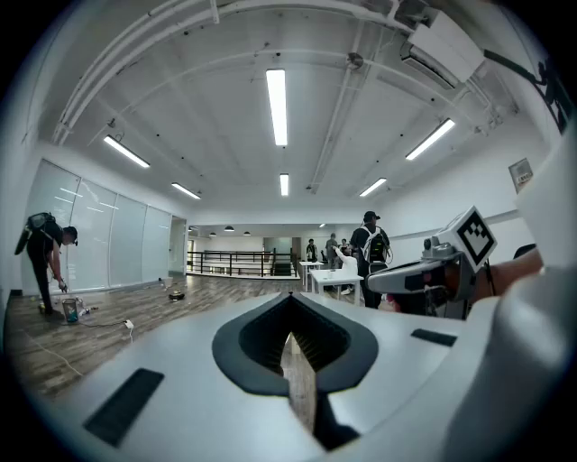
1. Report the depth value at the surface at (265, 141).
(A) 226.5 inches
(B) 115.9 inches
B
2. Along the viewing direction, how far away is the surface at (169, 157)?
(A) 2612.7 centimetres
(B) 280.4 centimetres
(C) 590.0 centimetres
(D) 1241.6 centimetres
B
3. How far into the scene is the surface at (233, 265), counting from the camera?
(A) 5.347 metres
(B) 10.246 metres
A
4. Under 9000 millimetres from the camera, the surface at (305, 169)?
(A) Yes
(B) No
A
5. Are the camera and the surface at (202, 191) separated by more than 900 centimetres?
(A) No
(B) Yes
A
